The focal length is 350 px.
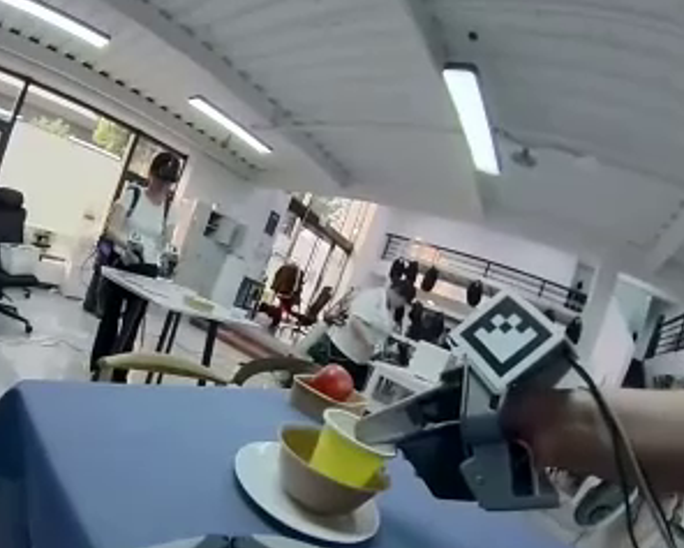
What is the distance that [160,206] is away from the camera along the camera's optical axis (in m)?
2.046

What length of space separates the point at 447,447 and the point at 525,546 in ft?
1.057

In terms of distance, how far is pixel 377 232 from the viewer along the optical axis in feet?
19.489

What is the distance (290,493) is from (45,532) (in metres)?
0.220

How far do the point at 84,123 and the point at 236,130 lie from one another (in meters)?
2.187

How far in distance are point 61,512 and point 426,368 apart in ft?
8.948

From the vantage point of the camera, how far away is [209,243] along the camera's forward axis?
5.293 metres

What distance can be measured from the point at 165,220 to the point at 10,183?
3.123 m

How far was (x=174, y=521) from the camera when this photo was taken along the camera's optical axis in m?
0.181

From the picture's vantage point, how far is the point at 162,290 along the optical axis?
1712 millimetres

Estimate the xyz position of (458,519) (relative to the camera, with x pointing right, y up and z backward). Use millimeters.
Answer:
(181, -315, -413)

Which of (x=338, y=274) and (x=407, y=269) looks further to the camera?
(x=338, y=274)

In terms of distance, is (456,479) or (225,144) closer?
(456,479)

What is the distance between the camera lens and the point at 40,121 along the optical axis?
10.942ft

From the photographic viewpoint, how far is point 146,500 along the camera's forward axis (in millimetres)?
186

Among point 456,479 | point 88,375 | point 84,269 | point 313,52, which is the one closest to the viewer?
point 456,479

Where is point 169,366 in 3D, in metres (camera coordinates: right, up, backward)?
(-0.465, -0.243, -0.850)

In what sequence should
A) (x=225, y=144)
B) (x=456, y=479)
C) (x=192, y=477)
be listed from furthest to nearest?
(x=225, y=144)
(x=456, y=479)
(x=192, y=477)

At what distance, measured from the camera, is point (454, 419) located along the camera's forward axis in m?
0.280

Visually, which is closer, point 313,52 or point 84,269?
point 313,52

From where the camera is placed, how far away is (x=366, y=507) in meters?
0.312

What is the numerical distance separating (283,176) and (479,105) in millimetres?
3583

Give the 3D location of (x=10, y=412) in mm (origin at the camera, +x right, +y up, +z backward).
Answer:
(-333, -127, -228)
